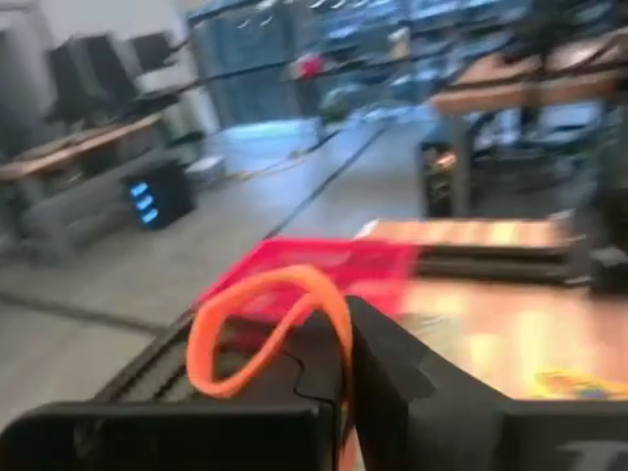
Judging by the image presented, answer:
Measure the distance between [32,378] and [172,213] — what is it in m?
1.78

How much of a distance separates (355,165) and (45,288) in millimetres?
2650

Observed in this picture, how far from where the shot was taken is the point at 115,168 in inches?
141.05

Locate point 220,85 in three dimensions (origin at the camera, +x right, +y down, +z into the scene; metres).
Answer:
(-1.136, -1.810, 5.111)

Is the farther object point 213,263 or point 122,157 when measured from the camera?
point 122,157

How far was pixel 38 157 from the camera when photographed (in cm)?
310.4

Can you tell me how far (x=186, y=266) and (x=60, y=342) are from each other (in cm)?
83.8

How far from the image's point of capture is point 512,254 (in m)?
0.62

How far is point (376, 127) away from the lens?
4.73m

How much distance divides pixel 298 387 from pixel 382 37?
14.669 ft

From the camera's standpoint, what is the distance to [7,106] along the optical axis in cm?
369.8

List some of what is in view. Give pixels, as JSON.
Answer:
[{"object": "orange band", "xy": [267, 327]}]

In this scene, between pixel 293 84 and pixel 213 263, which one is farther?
pixel 293 84

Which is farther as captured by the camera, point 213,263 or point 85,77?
point 85,77

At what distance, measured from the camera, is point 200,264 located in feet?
9.08

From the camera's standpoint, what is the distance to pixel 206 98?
5.26 metres

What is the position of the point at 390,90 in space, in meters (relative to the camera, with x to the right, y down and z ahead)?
(0.783, -1.487, 4.385)

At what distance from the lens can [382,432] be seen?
2.78 inches
